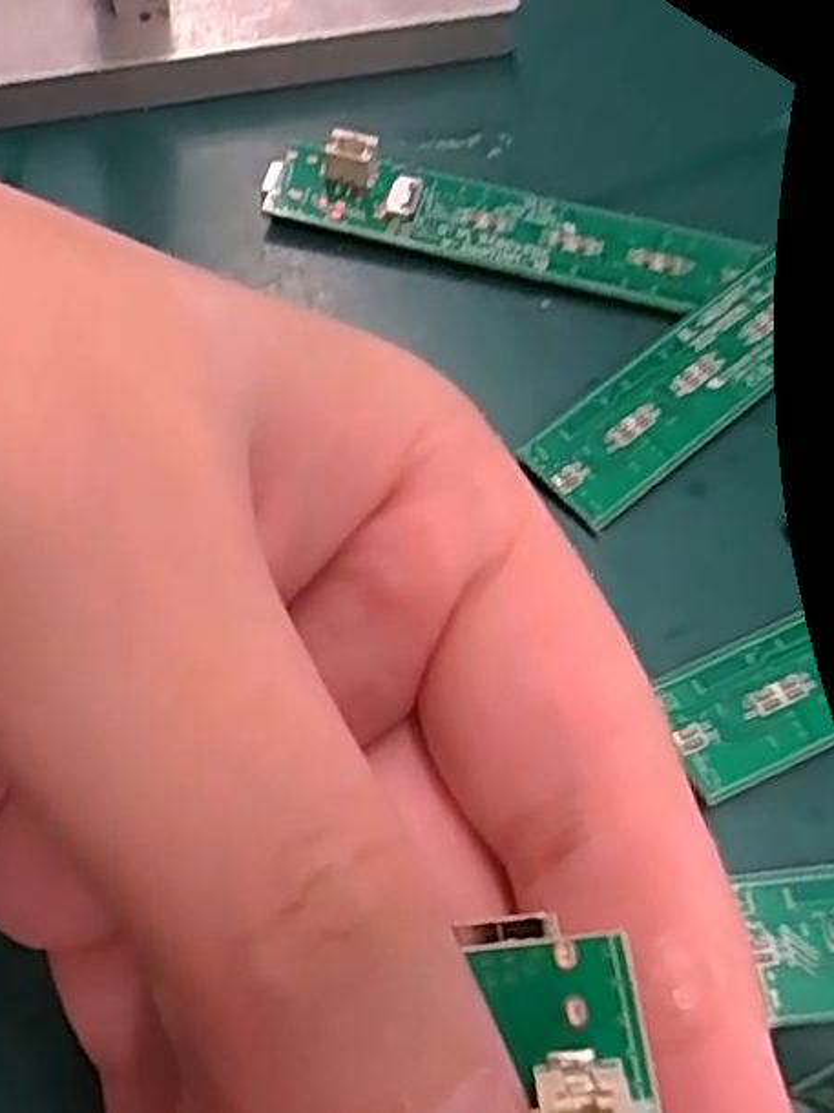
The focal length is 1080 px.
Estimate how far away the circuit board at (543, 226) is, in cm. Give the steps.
Edge pixels: (266, 169), (727, 283)
Real size ≈ 7.9 cm
Size in pixels = √((727 − 266)² + (283 − 169)²) = 475 px
Depth = focal length × real size ÷ size in pixels = 1080 × 7.9 ÷ 475 = 18.0 cm
